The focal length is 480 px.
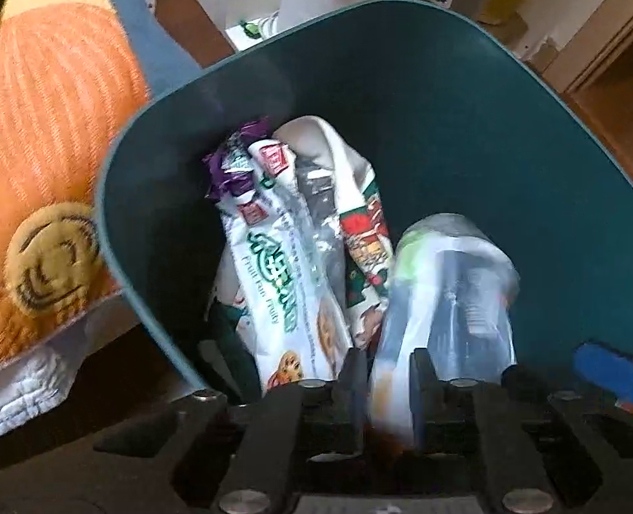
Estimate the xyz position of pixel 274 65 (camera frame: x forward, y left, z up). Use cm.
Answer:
(21.3, 2.1, 8.9)

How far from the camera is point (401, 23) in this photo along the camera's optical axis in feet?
0.783

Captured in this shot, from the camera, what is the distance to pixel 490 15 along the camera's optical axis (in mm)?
747

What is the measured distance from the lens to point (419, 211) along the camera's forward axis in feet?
1.167

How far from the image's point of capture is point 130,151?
0.564 feet

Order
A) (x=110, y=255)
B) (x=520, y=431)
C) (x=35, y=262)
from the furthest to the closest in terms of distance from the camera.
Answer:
(x=35, y=262) → (x=110, y=255) → (x=520, y=431)

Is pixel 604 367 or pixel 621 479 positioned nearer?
pixel 621 479

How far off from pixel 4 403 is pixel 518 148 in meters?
0.376

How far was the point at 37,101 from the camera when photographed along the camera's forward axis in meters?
0.229

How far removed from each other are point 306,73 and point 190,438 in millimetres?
204

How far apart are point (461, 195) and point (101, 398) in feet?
1.551

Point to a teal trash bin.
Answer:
[457, 73]

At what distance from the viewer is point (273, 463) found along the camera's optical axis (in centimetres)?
7.0

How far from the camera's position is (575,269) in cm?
26.1

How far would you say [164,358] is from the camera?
565 mm

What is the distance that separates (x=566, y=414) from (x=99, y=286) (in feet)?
0.912

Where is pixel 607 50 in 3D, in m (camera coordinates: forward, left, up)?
(0.739, -0.544, 0.399)

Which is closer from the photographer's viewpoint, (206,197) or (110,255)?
(110,255)
